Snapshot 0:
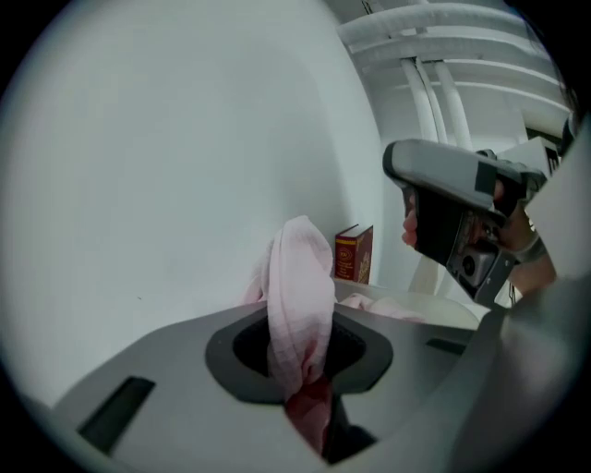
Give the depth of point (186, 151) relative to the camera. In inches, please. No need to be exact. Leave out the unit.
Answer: 4
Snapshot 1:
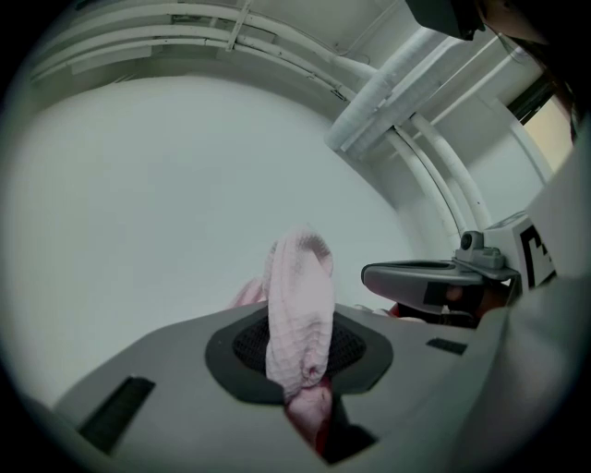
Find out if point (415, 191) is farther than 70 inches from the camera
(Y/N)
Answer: N
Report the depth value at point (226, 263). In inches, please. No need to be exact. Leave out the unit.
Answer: 11
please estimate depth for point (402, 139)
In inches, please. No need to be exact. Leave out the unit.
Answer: 26
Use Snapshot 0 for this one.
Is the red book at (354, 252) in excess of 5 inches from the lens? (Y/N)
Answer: Y
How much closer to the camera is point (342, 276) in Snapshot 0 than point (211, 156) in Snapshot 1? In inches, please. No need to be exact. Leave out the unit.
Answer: 2
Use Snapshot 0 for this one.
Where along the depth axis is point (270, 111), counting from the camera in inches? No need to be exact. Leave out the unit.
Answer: 6
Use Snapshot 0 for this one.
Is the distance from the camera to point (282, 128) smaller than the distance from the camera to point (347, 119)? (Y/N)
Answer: Y
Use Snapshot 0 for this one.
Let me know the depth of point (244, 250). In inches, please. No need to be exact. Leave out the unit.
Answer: 6
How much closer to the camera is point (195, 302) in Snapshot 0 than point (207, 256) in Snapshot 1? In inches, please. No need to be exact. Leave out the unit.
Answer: 6
